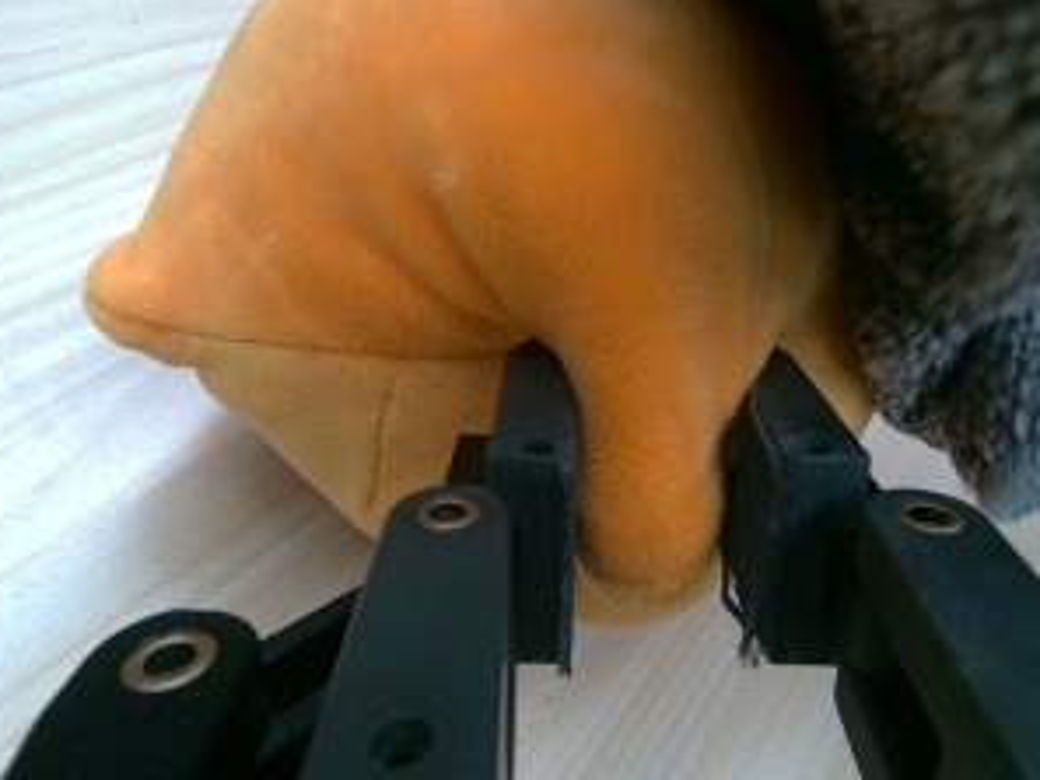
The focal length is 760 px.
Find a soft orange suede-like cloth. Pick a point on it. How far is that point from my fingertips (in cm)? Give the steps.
Where the fingertips would meet: at (642, 410), depth ≈ 11.4 cm
Soft orange suede-like cloth: at (498, 159), depth ≈ 7.9 cm
Ahead = object depth − fingertip depth = 7.9 − 11.4 = -3.5 cm
Right of the fingertips ≈ -1.8 cm
Down from the fingertips ≈ -2.8 cm
Distance = √(ahead² + right² + down²) = √((-3.5)² + (-1.8)² + (-2.8)²) = 4.8 cm
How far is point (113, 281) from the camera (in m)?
0.110
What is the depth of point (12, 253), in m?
0.167
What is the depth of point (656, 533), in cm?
8.5
